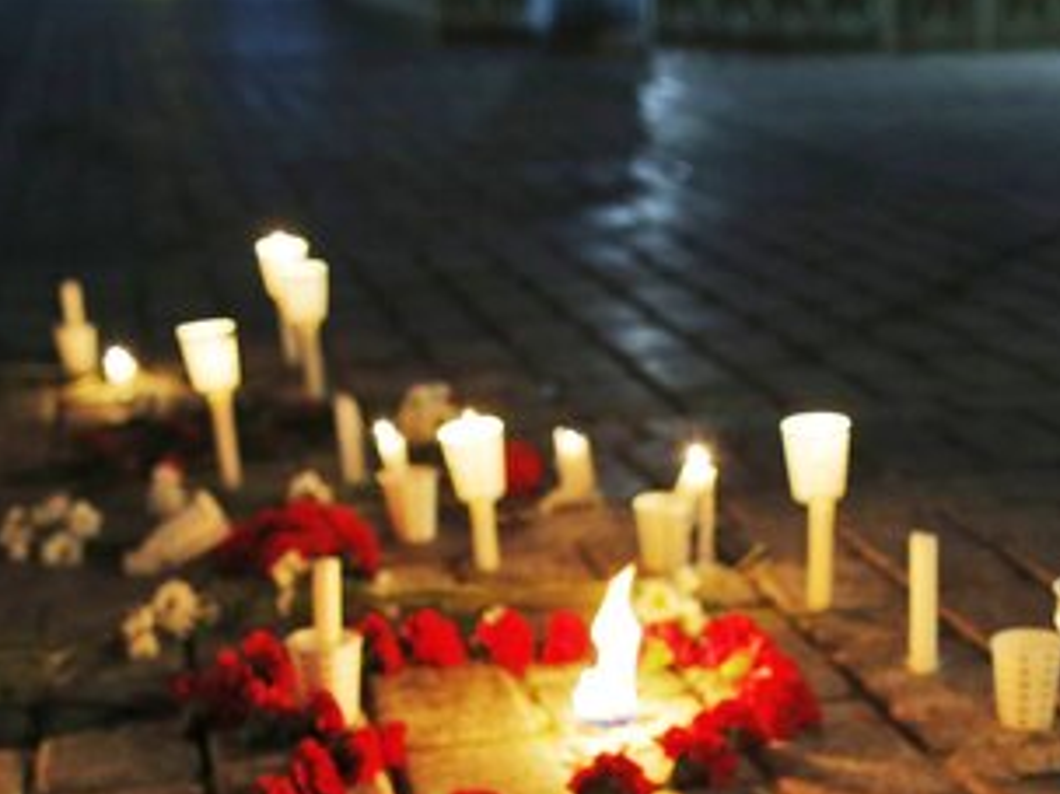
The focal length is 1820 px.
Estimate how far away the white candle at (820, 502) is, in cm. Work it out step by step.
Endpoints: (817, 409), (817, 611)
Physical size: about 37.0 cm
Size in the image = 611 - 409 = 202 px
Depth = focal length * physical size / size in the image = 1820 * 37.0 / 202 = 333.4 cm
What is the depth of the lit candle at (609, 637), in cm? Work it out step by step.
Endpoints: (616, 572), (609, 729)
Physical size: about 26.5 cm
Size in the image = sqrt((616 - 609)^2 + (729 - 572)^2) = 157 px
Depth = focal length * physical size / size in the image = 1820 * 26.5 / 157 = 307.2 cm
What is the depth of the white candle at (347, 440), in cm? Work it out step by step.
Endpoints: (345, 392), (355, 486)
Physical size: about 22.6 cm
Size in the image = sqrt((355 - 345)^2 + (486 - 392)^2) = 95 px
Depth = focal length * physical size / size in the image = 1820 * 22.6 / 95 = 433.0 cm
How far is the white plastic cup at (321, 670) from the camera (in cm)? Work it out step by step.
Endpoints: (348, 629), (348, 725)
Physical size: about 15.9 cm
Size in the image = 725 - 629 = 96 px
Depth = focal length * physical size / size in the image = 1820 * 15.9 / 96 = 301.4 cm
